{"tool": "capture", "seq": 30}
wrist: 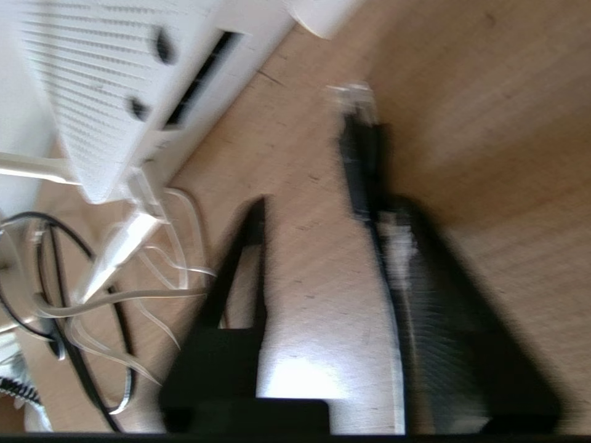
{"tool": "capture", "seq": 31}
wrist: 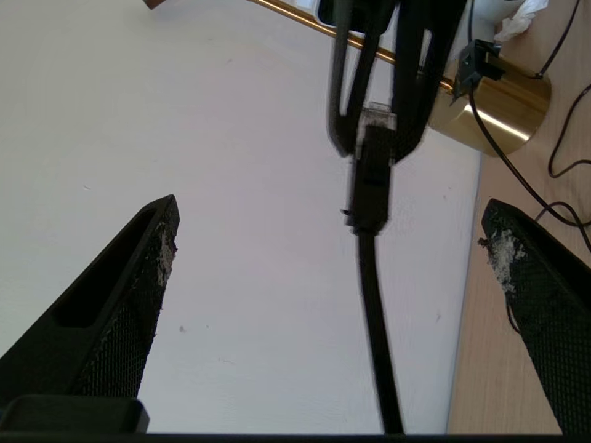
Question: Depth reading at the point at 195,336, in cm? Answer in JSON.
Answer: {"result_cm": 42.2}

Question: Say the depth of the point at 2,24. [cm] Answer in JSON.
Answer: {"result_cm": 46.2}

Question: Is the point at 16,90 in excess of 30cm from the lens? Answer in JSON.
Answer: {"result": true}

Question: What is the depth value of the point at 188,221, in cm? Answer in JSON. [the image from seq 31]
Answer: {"result_cm": 45.7}

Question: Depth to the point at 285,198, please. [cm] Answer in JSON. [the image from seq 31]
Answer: {"result_cm": 49.5}

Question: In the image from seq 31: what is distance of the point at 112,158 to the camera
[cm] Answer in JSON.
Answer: {"result_cm": 45.4}

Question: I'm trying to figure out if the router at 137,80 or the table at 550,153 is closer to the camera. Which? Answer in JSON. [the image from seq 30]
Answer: {"result": "table"}

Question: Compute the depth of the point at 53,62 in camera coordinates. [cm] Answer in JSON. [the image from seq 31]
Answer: {"result_cm": 46.6}

